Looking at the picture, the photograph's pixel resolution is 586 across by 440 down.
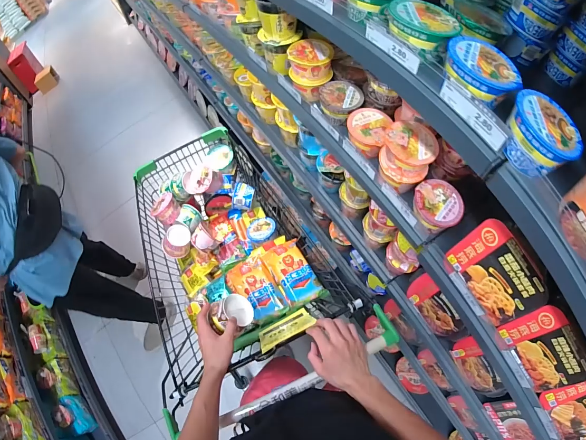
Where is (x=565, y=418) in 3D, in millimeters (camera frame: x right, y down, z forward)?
(530, 359, 371)

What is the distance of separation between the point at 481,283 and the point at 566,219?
256 mm

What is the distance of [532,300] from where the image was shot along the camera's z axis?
0.418 m

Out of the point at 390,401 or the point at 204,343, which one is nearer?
the point at 390,401

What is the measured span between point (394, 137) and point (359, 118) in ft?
0.398

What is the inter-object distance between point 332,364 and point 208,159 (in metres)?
0.802

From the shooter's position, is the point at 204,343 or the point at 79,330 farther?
the point at 79,330

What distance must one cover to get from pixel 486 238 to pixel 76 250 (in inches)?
41.95

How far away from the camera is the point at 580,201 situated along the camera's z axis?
251 millimetres

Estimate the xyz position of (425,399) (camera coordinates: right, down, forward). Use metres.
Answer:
(0.566, 0.750, 1.154)

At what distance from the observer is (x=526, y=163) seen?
0.297 metres

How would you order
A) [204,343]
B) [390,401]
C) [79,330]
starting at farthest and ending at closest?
1. [79,330]
2. [204,343]
3. [390,401]

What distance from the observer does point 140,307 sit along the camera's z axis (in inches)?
58.93

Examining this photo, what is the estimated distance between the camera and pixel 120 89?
2.060m

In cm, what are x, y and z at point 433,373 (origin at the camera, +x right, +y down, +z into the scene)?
(47.8, 50.6, 94.0)

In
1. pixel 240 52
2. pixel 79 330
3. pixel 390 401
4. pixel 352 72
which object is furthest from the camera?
pixel 79 330

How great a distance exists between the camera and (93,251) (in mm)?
1558

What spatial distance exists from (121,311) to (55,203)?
3.059 ft

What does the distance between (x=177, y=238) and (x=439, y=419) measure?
1299 mm

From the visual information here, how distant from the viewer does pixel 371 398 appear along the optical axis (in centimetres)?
48.7

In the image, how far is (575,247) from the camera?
0.866 ft

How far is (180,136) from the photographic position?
202.0 cm
